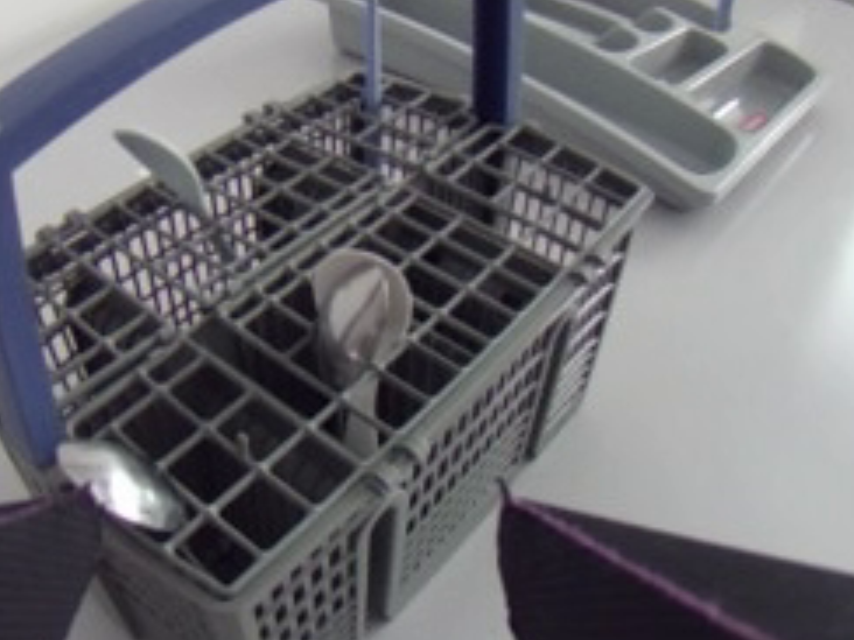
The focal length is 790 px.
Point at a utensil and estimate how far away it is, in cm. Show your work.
Location: (138, 494)
Opposite edges: (67, 442), (179, 526)
Size in the image = √((179 - 67)² + (526 - 442)²) = 140 px
True size ≈ 3.2 cm
Distance from the camera = focal length × true size / size in the image = 790 × 3.2 / 140 = 18.1 cm
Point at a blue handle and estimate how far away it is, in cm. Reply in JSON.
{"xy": [131, 47], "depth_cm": 15.7}
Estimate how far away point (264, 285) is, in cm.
23.8
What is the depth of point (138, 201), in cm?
27.7
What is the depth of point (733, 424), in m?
0.34
